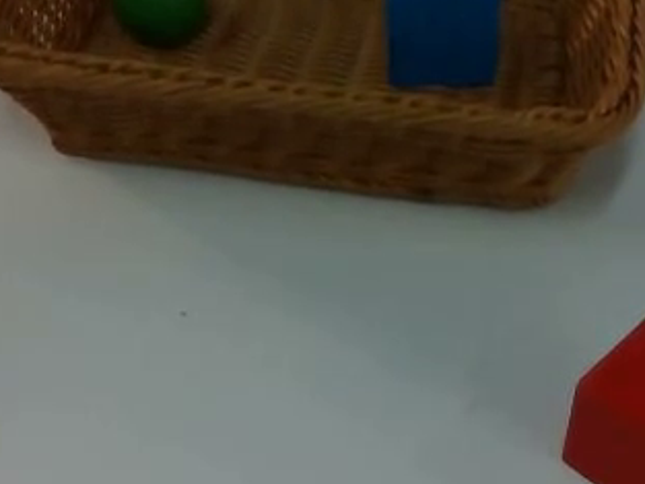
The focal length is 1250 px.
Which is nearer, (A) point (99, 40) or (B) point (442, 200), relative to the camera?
(B) point (442, 200)

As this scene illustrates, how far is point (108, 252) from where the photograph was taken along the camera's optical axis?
54.7cm

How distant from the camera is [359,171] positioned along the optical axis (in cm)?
55.3

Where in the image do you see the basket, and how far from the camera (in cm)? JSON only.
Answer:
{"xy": [308, 145], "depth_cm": 54.2}

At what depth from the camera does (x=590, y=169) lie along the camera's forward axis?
1.907 ft

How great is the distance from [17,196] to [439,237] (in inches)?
7.49

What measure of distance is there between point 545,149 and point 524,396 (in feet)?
0.327

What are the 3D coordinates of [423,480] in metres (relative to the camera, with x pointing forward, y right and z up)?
(0.460, 0.038, -0.089)

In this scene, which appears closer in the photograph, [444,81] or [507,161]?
[507,161]

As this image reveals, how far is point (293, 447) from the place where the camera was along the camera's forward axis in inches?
18.57

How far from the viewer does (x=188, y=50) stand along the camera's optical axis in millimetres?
622

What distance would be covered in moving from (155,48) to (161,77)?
0.096 meters

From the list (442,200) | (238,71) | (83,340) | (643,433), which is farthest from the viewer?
(238,71)

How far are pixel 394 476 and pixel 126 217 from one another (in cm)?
18.1

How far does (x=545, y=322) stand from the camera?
0.515 m

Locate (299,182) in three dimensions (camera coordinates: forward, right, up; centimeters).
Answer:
(57.0, -1.0, 2.7)

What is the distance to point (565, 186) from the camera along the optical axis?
0.540 meters

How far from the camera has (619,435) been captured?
0.430 meters
